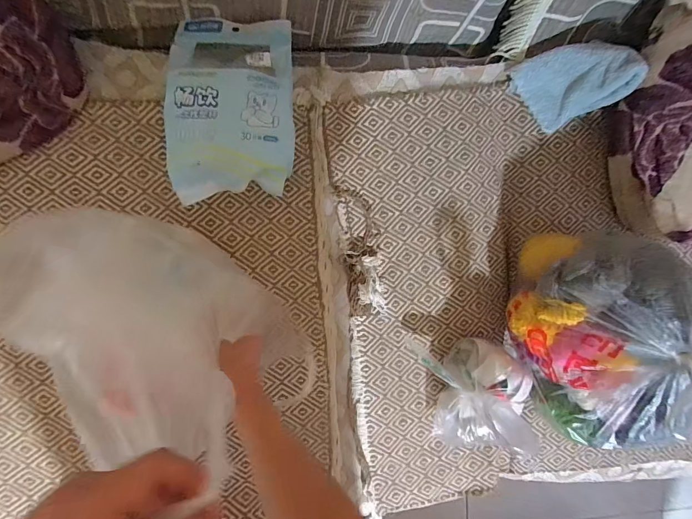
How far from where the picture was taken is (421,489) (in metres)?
0.53

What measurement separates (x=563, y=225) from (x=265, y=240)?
0.45 m

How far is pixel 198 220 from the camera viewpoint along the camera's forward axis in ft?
1.57

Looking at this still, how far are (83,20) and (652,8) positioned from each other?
735 mm

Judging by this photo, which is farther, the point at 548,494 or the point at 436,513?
the point at 548,494

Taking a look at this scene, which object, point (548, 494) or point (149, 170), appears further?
point (548, 494)

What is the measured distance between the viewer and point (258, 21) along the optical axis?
471mm

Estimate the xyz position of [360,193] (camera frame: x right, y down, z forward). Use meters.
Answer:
(0.021, -0.096, 0.503)

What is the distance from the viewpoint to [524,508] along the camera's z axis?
1359 mm

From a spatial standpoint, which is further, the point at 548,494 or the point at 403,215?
the point at 548,494

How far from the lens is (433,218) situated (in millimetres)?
516

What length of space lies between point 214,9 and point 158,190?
24.9cm

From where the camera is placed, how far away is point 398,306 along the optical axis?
514 millimetres

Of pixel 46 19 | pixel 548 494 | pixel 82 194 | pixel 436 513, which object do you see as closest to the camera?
pixel 46 19

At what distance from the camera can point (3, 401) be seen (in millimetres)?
449

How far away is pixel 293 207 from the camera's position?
49.3cm

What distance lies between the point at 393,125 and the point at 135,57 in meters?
0.36

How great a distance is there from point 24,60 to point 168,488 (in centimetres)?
46.3

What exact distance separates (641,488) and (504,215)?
112.7cm

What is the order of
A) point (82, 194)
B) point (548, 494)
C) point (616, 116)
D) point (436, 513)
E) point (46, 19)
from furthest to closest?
point (548, 494), point (436, 513), point (616, 116), point (82, 194), point (46, 19)

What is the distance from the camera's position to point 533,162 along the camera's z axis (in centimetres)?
51.7

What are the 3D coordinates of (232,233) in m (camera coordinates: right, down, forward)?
(-0.159, -0.036, 0.486)

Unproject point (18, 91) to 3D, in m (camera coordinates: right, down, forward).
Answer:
(-0.364, -0.187, 0.384)
